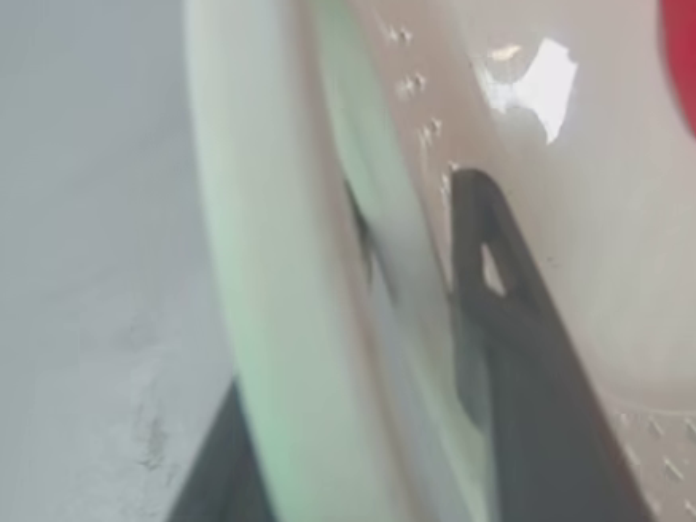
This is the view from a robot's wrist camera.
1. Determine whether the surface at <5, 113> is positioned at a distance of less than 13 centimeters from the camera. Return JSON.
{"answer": false}
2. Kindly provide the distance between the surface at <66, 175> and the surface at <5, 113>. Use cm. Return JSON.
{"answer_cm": 3}
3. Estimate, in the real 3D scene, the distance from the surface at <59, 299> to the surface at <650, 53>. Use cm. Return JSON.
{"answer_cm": 23}
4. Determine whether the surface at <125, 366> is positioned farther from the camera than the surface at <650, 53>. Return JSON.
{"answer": true}
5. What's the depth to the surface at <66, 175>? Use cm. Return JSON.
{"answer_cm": 29}
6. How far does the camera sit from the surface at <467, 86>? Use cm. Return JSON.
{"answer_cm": 23}
